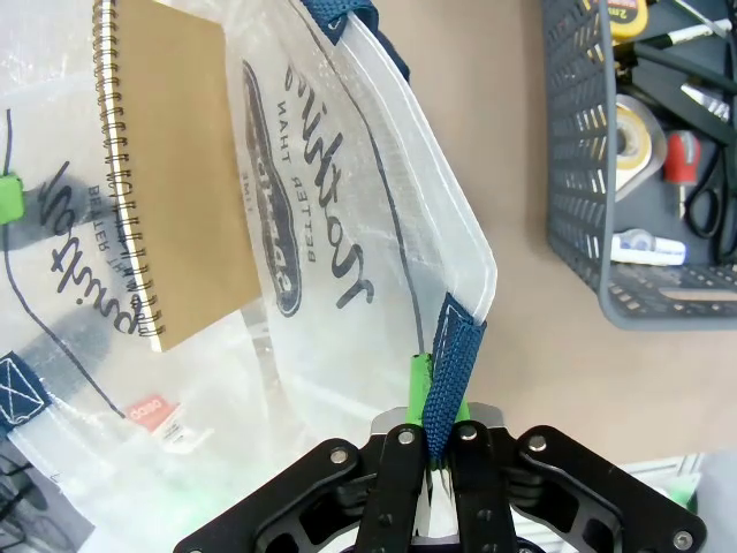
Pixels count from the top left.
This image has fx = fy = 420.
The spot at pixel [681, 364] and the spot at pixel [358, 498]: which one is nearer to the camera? The spot at pixel [358, 498]
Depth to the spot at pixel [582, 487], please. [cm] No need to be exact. Around 8 centimetres
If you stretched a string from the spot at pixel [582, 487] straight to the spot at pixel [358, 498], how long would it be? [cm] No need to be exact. Around 5 centimetres
